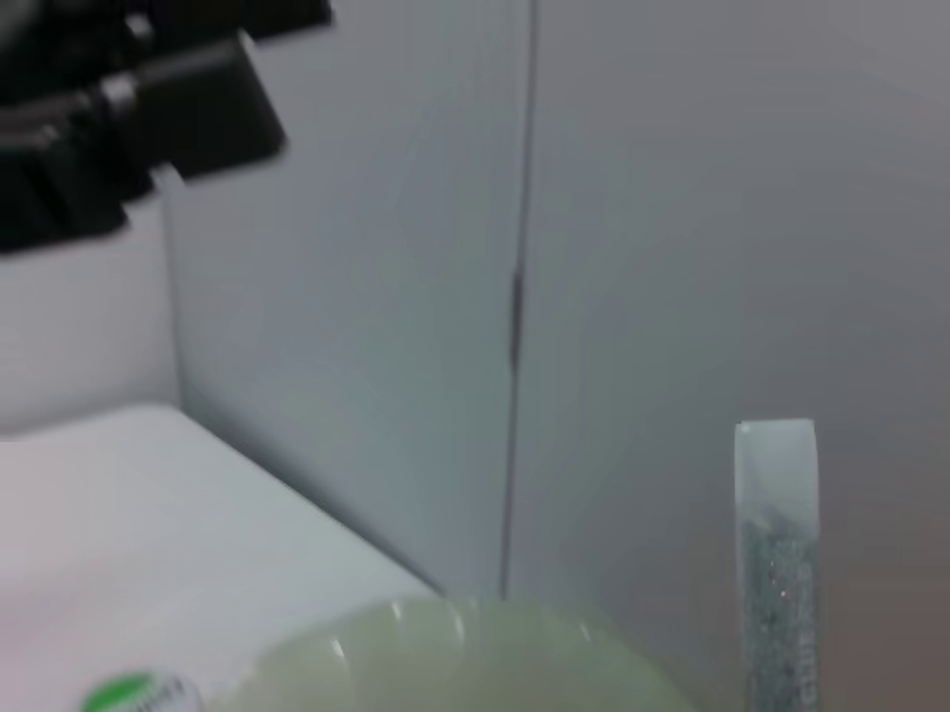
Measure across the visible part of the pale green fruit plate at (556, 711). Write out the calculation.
Actual size ≈ 20.1 cm
Edges: (219, 697), (682, 697)
Apparent size = 682 - 219 = 463 px
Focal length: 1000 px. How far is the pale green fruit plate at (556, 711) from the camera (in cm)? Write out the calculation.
Depth = focal length × actual size / apparent size = 1000 × 20.1 / 463 = 43.4 cm
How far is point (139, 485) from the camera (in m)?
0.69
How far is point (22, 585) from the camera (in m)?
0.58
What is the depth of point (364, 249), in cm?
57.7
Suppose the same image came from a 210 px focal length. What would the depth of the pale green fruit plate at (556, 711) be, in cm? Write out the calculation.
Depth = focal length × actual size / apparent size = 210 × 20.1 / 463 = 9.1 cm
